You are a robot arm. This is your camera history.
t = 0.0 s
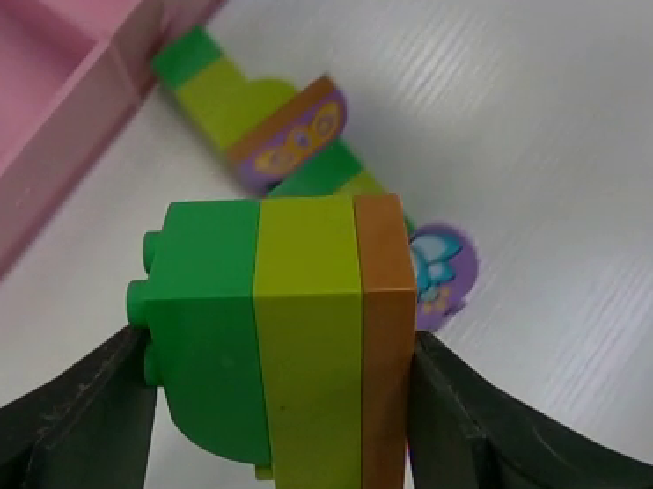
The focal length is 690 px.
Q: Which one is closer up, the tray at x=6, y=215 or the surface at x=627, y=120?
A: the tray at x=6, y=215
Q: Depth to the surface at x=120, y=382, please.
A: 11.7 centimetres
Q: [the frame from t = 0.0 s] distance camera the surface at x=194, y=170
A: 35.4 centimetres
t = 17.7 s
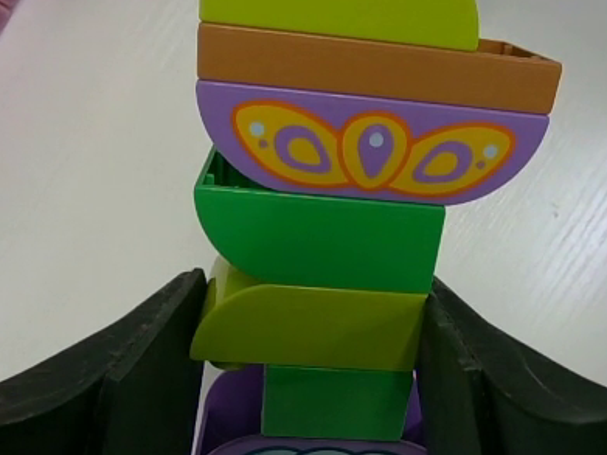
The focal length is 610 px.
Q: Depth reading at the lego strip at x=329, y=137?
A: 11.0 centimetres
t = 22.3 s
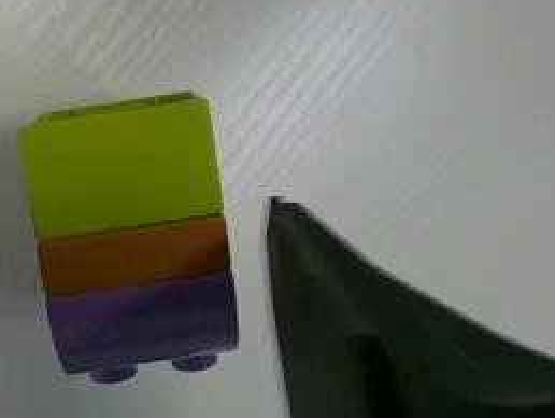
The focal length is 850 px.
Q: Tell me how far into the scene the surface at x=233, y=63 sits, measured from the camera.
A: 20.6 centimetres
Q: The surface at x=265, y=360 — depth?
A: 23.0 centimetres
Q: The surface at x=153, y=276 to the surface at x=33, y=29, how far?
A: 7.5 centimetres
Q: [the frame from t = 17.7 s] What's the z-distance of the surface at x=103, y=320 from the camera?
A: 27.0 centimetres
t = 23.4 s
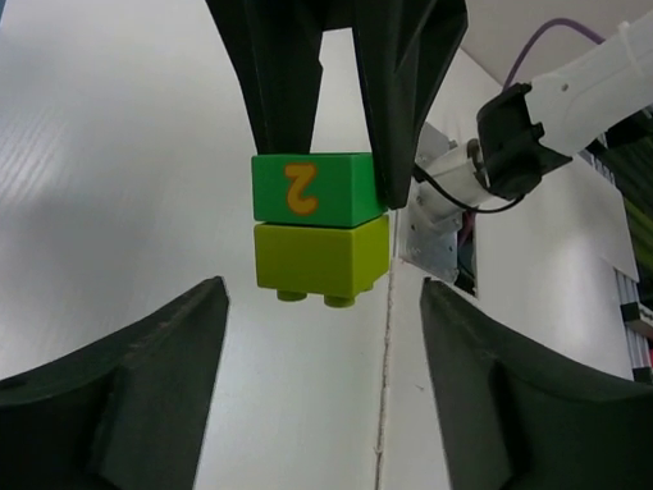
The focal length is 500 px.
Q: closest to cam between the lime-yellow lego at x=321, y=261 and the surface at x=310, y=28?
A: the lime-yellow lego at x=321, y=261
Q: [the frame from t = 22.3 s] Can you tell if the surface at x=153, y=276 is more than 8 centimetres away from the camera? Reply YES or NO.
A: YES
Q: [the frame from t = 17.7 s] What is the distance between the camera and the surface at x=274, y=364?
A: 13.0 centimetres
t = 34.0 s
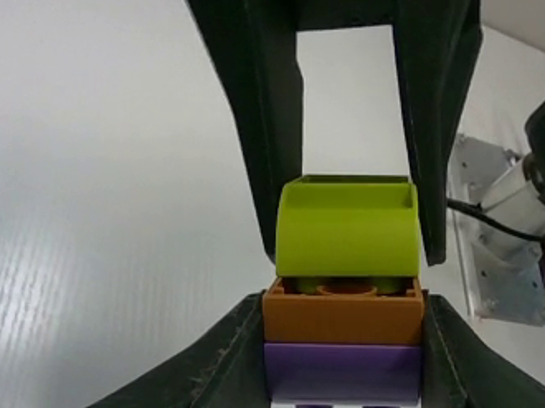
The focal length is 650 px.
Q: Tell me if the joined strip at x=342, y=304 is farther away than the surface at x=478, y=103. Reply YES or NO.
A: NO
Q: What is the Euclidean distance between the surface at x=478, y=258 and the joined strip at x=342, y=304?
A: 46.9 centimetres
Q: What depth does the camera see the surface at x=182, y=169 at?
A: 49.9 centimetres
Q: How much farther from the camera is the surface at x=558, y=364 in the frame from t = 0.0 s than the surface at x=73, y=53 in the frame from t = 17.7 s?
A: 8.4 centimetres
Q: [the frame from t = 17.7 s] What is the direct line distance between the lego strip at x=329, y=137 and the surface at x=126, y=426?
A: 5.8 centimetres
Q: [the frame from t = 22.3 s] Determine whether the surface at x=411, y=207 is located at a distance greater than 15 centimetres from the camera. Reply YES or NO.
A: YES
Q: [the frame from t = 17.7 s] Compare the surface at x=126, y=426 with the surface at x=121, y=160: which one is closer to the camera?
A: the surface at x=126, y=426
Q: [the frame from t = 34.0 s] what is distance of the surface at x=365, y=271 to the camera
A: 14.1 centimetres
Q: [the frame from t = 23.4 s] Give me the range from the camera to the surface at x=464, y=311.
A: 11.4 centimetres
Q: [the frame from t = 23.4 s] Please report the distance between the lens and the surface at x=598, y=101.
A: 38.8 centimetres
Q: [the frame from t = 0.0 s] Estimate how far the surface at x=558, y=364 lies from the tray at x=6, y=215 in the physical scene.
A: 27.5 centimetres
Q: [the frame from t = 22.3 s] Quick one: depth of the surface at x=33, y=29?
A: 18.3 centimetres
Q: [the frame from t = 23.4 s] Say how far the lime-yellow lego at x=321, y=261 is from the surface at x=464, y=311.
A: 4.5 centimetres
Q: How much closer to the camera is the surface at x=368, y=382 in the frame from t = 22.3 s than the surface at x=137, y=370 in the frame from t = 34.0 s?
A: 32.2 centimetres
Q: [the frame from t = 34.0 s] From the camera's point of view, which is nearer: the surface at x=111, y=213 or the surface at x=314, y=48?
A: the surface at x=111, y=213
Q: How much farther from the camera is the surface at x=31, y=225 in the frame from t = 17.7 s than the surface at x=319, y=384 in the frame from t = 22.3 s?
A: 16.1 centimetres
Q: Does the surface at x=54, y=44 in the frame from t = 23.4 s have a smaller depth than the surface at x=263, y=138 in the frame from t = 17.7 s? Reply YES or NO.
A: NO
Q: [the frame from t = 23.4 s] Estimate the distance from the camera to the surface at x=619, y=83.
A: 37.4 centimetres
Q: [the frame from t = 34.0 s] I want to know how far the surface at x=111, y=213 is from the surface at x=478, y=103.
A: 41.6 centimetres
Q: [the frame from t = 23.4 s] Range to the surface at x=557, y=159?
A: 44.0 centimetres
